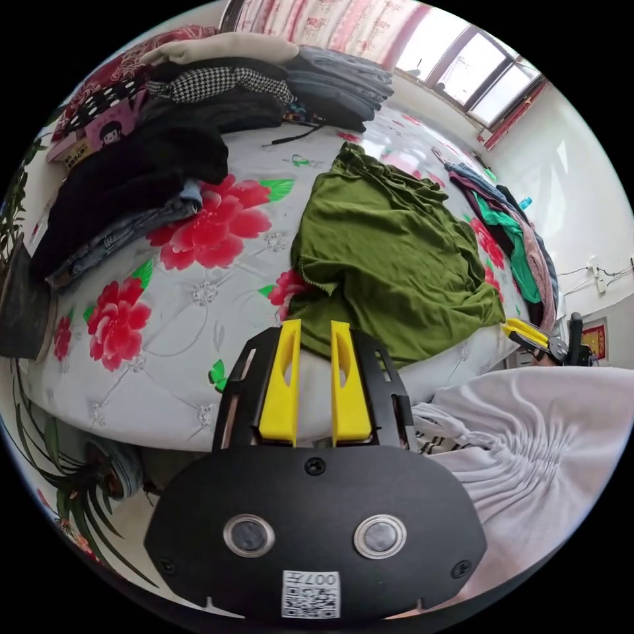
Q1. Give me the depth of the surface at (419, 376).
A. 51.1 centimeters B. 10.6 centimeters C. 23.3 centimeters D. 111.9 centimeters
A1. C

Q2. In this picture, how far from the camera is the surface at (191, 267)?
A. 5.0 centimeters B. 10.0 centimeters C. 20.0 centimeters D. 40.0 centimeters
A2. C

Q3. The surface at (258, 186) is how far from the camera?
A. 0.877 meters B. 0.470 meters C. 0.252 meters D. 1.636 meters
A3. C

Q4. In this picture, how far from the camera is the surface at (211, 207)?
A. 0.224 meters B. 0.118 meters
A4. A

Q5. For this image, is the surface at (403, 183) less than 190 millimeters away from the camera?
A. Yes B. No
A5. B

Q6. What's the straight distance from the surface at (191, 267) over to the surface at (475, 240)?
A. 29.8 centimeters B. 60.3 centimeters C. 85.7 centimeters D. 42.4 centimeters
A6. B

